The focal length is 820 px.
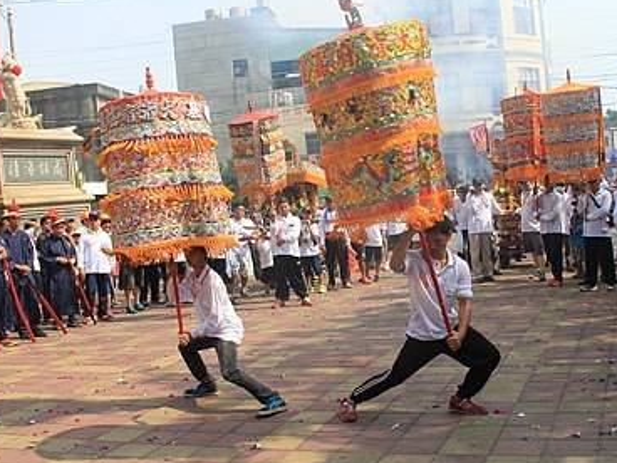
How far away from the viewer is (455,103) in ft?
166

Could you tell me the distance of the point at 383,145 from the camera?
19.6 ft

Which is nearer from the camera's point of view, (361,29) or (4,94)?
(361,29)

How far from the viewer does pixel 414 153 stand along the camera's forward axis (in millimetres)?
6025

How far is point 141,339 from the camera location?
10912mm

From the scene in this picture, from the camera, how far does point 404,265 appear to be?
5.86 metres

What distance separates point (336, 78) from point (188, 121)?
1841 millimetres

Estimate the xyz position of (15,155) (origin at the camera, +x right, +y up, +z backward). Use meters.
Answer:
(-5.29, 1.38, -14.86)

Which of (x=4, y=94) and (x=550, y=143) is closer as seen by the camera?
(x=550, y=143)

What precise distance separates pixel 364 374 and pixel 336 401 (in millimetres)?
981

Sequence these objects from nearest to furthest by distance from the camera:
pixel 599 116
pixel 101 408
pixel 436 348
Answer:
1. pixel 436 348
2. pixel 101 408
3. pixel 599 116

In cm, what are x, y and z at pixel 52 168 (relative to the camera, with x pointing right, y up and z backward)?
(-491, 121, -1579)

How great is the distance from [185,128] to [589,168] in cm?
767

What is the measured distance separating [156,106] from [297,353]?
3.22 m

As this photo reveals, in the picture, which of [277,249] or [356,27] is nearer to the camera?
[356,27]

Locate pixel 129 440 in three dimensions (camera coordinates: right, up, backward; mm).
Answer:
(-1321, -1545, -6064)

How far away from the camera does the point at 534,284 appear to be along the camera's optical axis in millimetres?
13116

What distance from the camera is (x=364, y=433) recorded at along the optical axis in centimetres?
570

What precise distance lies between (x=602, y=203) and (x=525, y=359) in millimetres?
4063

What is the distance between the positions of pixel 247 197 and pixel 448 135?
29921 mm

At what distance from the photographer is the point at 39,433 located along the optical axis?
6.44 m

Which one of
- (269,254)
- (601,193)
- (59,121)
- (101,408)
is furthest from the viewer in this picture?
(59,121)

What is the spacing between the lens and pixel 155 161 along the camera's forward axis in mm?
7196
